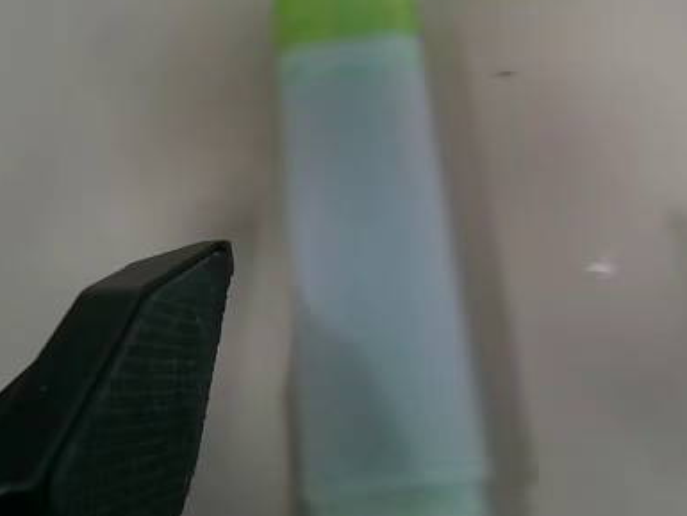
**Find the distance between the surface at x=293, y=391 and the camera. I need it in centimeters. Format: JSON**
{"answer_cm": 12.0}

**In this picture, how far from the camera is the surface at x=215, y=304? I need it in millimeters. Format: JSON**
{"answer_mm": 96}

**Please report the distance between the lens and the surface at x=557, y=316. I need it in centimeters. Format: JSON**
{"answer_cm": 11.9}

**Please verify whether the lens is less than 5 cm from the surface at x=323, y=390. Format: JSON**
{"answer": false}

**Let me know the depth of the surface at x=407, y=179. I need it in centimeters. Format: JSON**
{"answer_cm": 11.7}

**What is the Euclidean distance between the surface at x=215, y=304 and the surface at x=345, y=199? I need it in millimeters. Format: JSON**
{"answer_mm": 30}

